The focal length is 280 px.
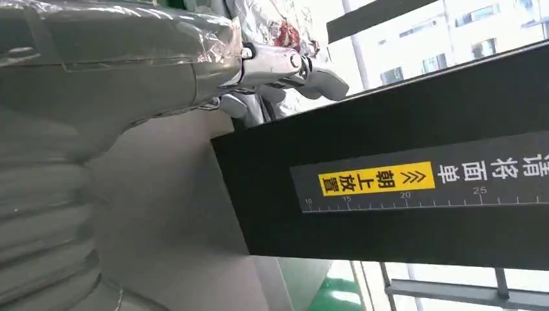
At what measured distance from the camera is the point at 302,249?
0.28 m

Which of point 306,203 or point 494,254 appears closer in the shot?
point 494,254

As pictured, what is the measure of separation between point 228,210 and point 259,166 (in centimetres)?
7.0

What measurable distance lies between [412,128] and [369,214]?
0.08 m

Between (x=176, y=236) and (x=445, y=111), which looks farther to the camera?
(x=176, y=236)

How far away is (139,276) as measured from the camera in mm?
213

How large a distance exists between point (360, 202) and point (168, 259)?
170mm

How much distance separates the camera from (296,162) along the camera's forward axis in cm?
25.1

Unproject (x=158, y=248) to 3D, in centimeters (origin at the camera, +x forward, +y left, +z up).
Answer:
(23.0, 10.1, -7.7)

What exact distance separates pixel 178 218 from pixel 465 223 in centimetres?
23.0

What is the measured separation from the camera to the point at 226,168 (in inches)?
11.88

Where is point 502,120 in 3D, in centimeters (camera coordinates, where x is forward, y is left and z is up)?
(16.5, -13.4, 2.2)

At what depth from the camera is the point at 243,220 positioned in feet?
1.02

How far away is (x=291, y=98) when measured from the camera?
13.80 inches

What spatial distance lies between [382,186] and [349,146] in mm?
40

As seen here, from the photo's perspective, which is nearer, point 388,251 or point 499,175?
point 499,175

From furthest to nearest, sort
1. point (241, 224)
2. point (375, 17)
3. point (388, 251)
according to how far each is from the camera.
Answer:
point (375, 17), point (241, 224), point (388, 251)

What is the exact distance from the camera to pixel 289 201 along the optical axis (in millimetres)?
267

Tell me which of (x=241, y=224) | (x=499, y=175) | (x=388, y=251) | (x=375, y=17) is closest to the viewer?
(x=499, y=175)

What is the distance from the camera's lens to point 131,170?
22.1cm

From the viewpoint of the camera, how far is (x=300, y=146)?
0.24 metres

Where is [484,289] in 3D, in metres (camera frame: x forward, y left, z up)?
(2.158, -1.618, -1.053)

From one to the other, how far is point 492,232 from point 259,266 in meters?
0.24
